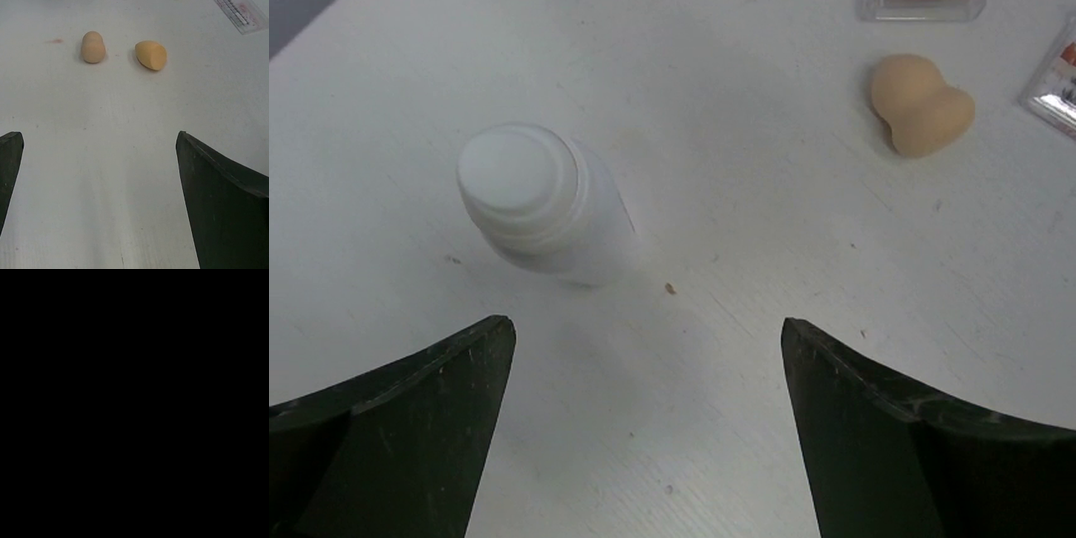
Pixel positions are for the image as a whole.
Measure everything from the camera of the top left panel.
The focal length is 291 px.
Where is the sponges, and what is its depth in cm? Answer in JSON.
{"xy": [93, 46], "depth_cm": 44.4}
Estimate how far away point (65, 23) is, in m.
0.513
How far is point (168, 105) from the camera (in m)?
0.436
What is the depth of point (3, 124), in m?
0.402
